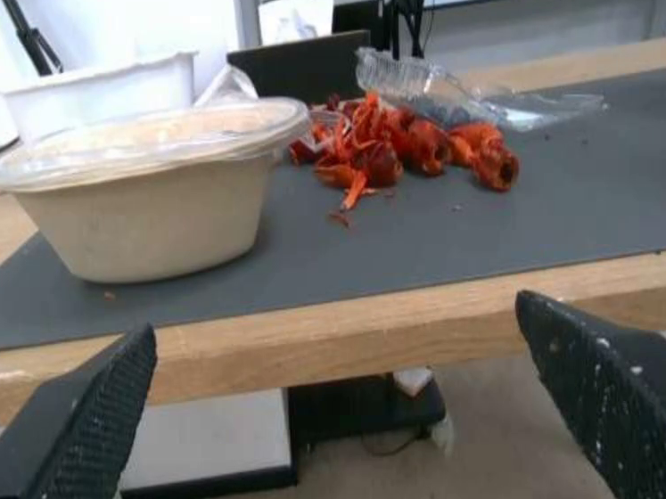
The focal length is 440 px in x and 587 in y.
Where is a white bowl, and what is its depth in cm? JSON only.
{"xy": [86, 95], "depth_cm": 42.5}
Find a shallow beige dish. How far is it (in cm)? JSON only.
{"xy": [155, 196], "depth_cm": 23.9}
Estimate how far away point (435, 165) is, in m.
0.362
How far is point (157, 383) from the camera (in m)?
0.222
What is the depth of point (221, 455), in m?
1.132
